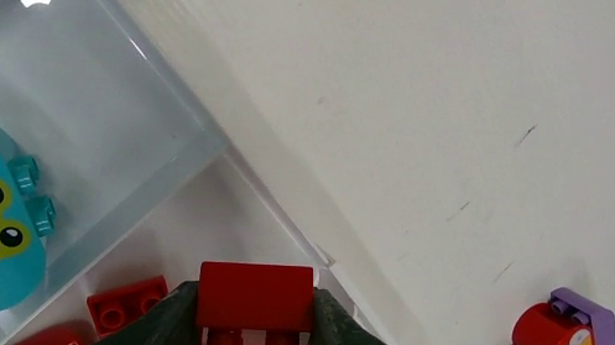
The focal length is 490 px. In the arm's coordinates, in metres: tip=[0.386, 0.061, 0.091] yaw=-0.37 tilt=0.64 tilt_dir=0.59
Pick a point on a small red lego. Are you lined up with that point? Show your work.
Small red lego: at (255, 306)
Spot straight below the gripper: (253, 296)
Offset right in the image ≈ -0.005 m
Offset up in the image ≈ 0.005 m, after correcting for the viewing angle (in raw pixels, the point is below the landing spot)
Image right, in the arm's axes = (cos(yaw), sin(yaw)) = (cos(-0.37), sin(-0.37)) = (0.932, -0.362)
Image up, in the arm's axes = (-sin(yaw), cos(yaw)) = (0.362, 0.932)
Move = offset right * image right + offset up * image up = -0.005 * (0.932, -0.362) + 0.005 * (0.362, 0.932) = (-0.003, 0.006) m
Goal = tip + move = (0.386, 0.061) + (-0.003, 0.006) = (0.383, 0.067) m
Distance to move = sqrt((-0.003)^2 + 0.006^2) = 0.007 m
Lined up (within 0.02 m)? 0.007 < 0.02, so yes
